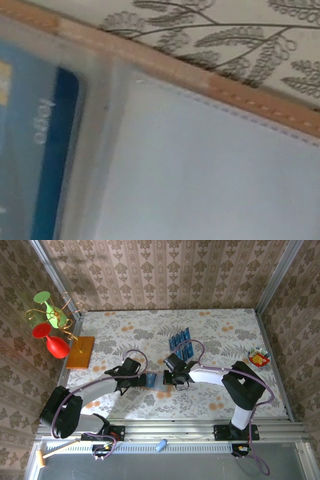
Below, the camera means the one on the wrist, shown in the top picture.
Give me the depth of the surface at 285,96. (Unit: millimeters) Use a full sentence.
Relative to the camera, the surface at 285,96 sits at a depth of 93 millimeters.
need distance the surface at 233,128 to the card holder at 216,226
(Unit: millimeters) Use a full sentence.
The actual distance between the surface at 233,128 and the card holder at 216,226 is close to 23 millimeters.
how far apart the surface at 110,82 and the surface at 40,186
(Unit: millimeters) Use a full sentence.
Taking depth into account, the surface at 110,82 and the surface at 40,186 are 39 millimeters apart.
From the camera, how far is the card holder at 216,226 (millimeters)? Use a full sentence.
The camera sees the card holder at 216,226 at a depth of 105 millimeters.
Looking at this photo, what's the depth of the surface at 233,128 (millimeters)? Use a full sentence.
The distance from the camera to the surface at 233,128 is 100 millimeters.
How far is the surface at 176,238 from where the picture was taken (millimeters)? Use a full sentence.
The depth of the surface at 176,238 is 111 millimeters.
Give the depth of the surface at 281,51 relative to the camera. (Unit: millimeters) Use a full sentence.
Along the camera's viewing axis, the surface at 281,51 is 93 millimeters out.
